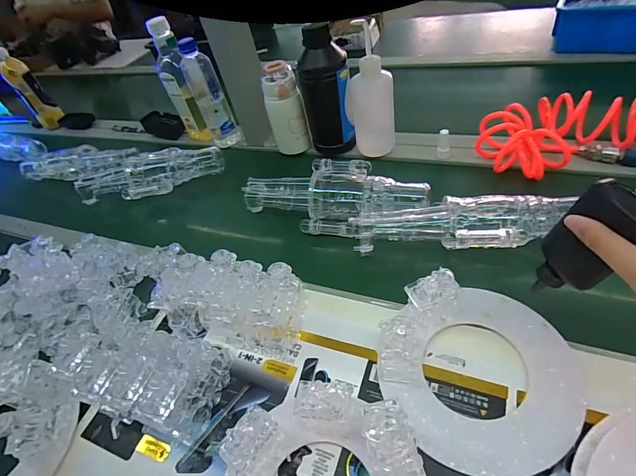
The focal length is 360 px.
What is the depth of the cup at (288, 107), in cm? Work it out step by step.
Endpoints: (272, 61), (295, 154)
Real size ≈ 18.4 cm
Apparent size = √((295 − 272)² + (154 − 61)²) = 96 px
Distance from the camera = focal length × real size / apparent size = 360 × 18.4 / 96 = 69.0 cm
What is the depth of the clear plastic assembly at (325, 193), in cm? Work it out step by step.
Endpoints: (241, 188), (431, 188)
Real size ≈ 30.2 cm
Apparent size = 431 − 241 = 190 px
Distance from the camera = focal length × real size / apparent size = 360 × 30.2 / 190 = 57.2 cm
